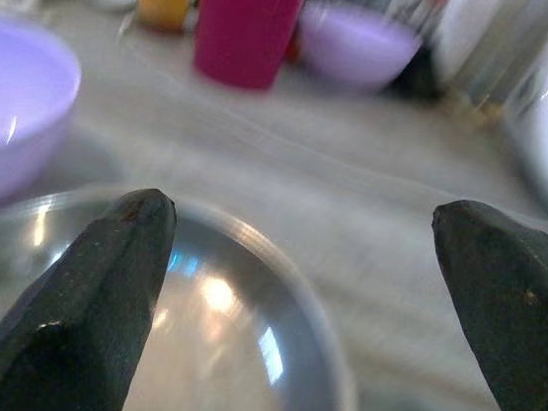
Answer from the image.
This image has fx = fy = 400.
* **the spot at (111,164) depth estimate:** 22.6cm
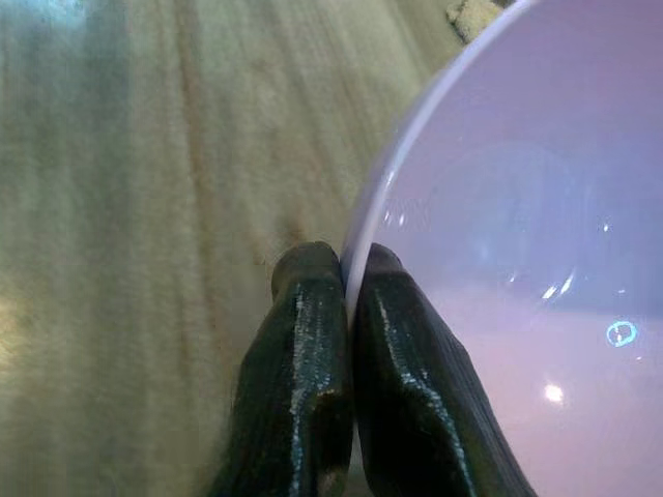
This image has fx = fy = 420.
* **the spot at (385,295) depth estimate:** 6.9cm
